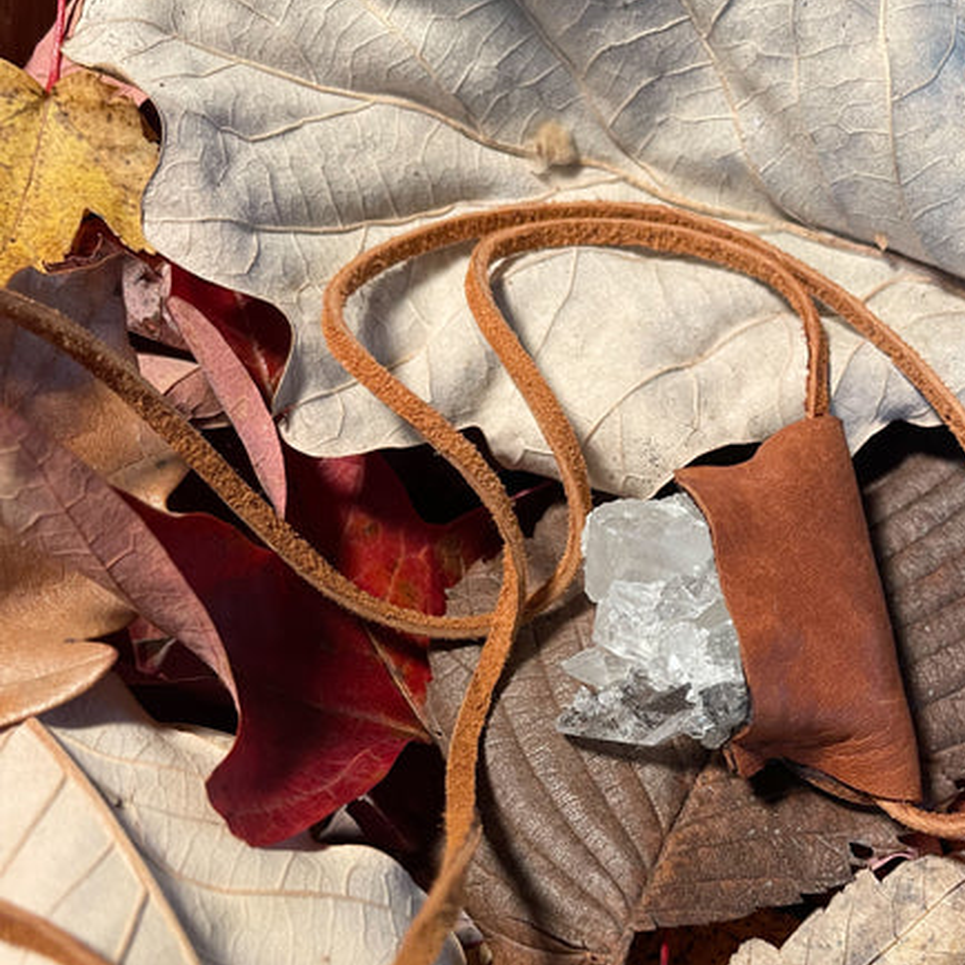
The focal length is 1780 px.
Operator: How far does the red dried leaf at column 316, row 645 lie from the point of view of this shot, in centimeters?
Robot: 22.8
Operator: what is distance between the raw quartz crystal at column 654, row 630 and the brown leather pouch at column 810, row 614
Report lengths in centimeters.
Robot: 1.9
Operator: So is the curled dry leaf at column 679, row 797 further from the camera than 10 centimeters, would you say?
Robot: yes
